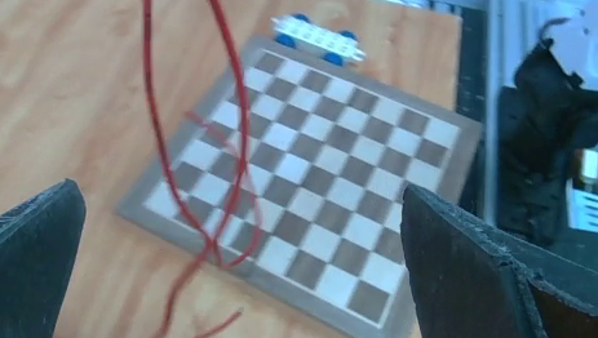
Say the depth of pixel (124, 262).
Options: 83.1 cm | 51.8 cm
51.8 cm
How far off is pixel (147, 186) from whoever took this picture?
Options: 53.9 cm | 27.5 cm
53.9 cm
Range to pixel (57, 287)?
Options: 12.9 cm | 7.1 cm
12.9 cm
For this image, determine the depth of pixel (144, 85).
Options: 284.0 cm | 135.2 cm | 64.4 cm | 30.7 cm
64.4 cm
Estimate depth: pixel (319, 183).
Options: 56.6 cm | 88.9 cm
56.6 cm
